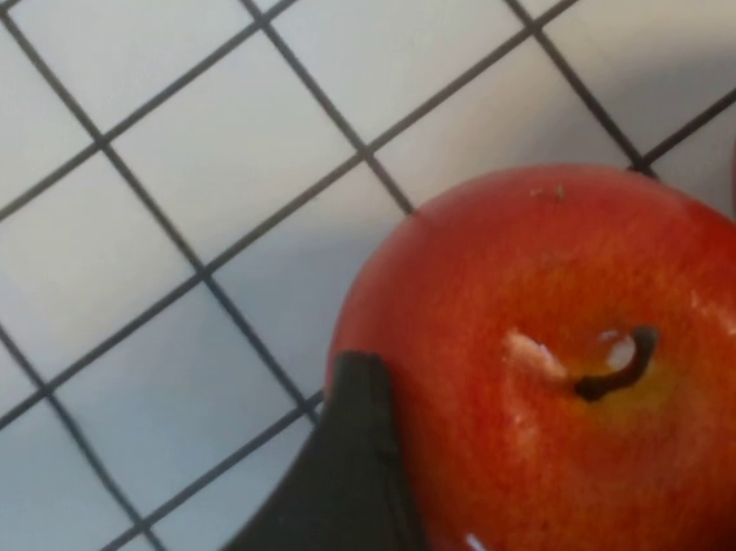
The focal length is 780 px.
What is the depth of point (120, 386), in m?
0.191
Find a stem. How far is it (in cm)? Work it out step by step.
Location: (589, 387)
Endpoints: (585, 401), (658, 334)
Span in the image = sqrt((658 - 585)^2 + (401 - 334)^2) = 99 px
Physical span: about 1.2 cm
Distance = focal length * physical span / span in the image = 780 * 1.2 / 99 = 9.5 cm
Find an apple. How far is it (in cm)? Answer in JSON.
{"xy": [546, 313], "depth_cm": 9.8}
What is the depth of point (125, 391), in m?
0.191
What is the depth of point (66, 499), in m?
0.193
